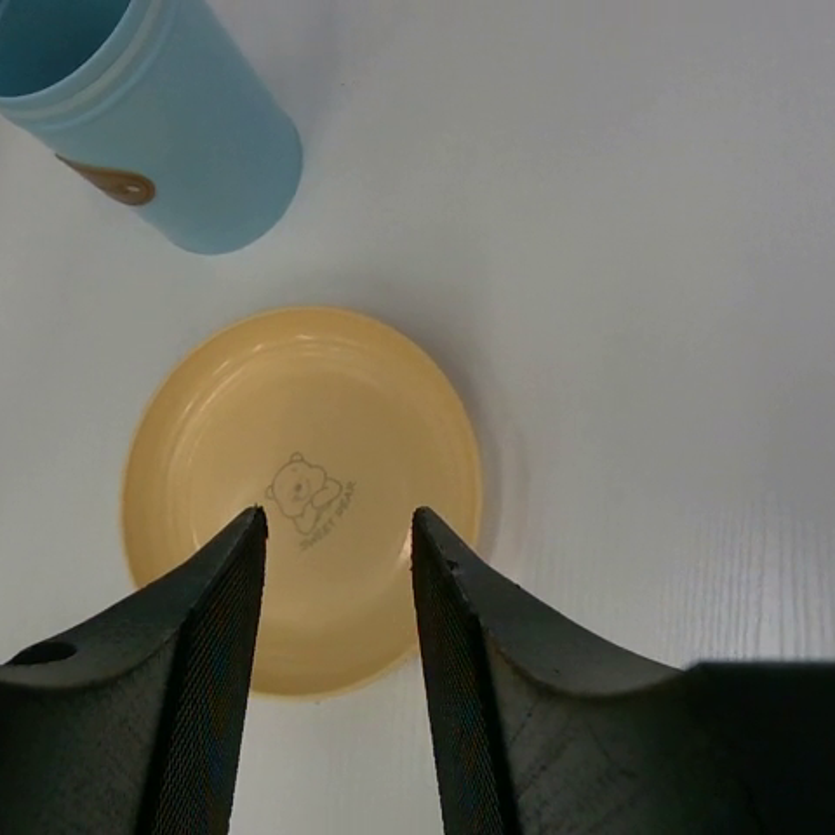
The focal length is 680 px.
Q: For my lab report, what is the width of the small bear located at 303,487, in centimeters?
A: Roughly 3.1 cm.
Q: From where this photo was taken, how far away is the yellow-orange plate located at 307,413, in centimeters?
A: Roughly 37.1 cm.
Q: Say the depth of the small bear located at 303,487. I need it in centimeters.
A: Its depth is about 36.5 cm.
